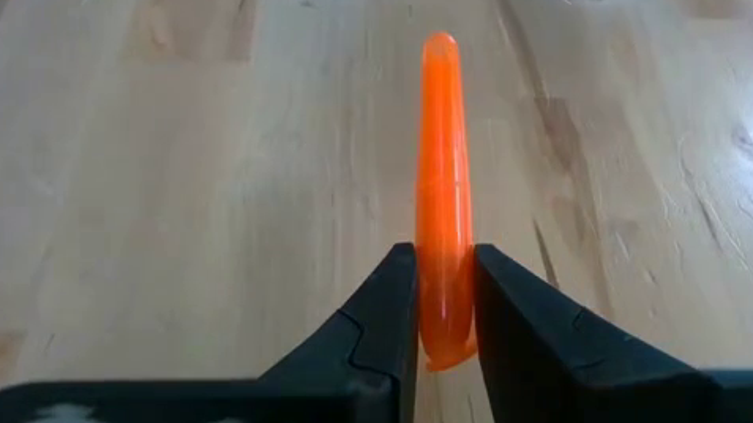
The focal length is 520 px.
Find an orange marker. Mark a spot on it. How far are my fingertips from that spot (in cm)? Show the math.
Where the fingertips would meet: at (454, 271), depth ≈ 10.9 cm
Orange marker: at (444, 232), depth ≈ 11.2 cm
Forward = object depth − fingertip depth = 11.2 − 10.9 = 0.3 cm
Right of the fingertips ≈ -0.2 cm
Down from the fingertips ≈ -0.8 cm
Straight-line distance = √(forward² + right² + down²) = √(0.3² + (-0.2)² + (-0.8)²) = 0.9 cm
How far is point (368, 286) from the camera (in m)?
0.08
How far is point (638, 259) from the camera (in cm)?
14.9
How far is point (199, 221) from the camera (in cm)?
14.3
